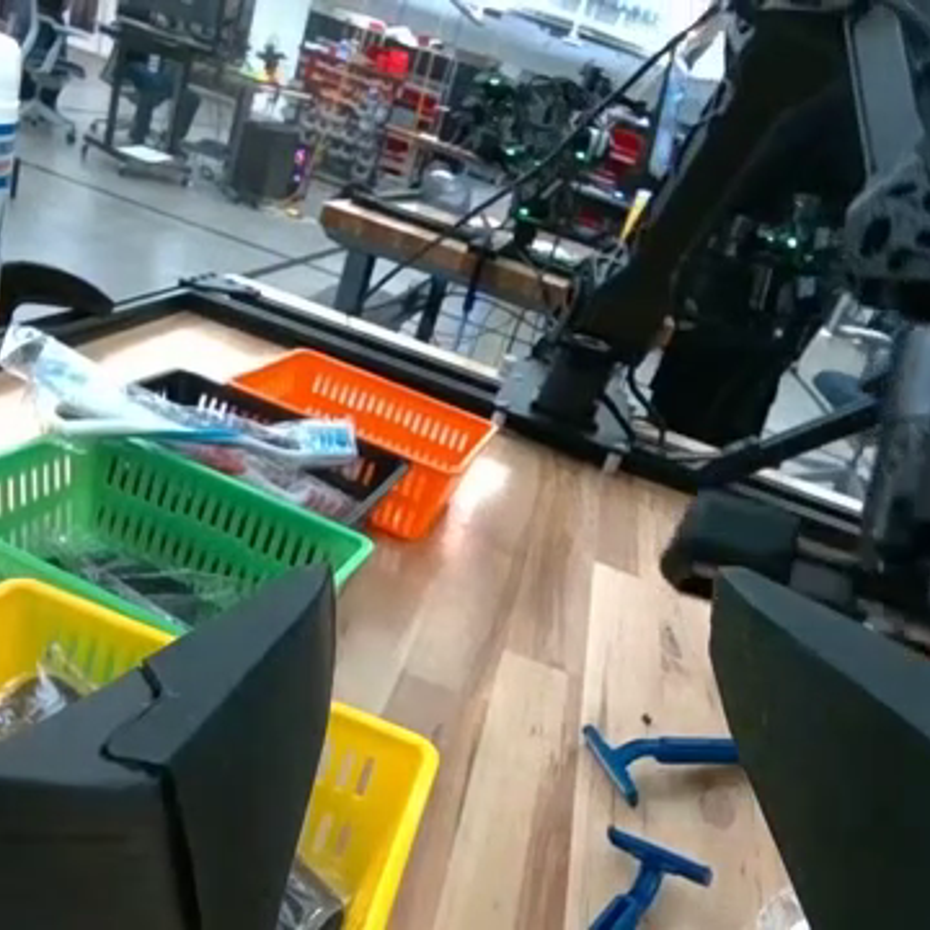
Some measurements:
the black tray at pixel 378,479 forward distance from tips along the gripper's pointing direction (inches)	14.3
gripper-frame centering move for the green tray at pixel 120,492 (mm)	left: 174; down: 92
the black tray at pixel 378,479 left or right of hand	left
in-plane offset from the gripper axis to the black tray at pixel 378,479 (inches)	left: 2.2; down: 4.5
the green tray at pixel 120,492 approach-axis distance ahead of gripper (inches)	11.1
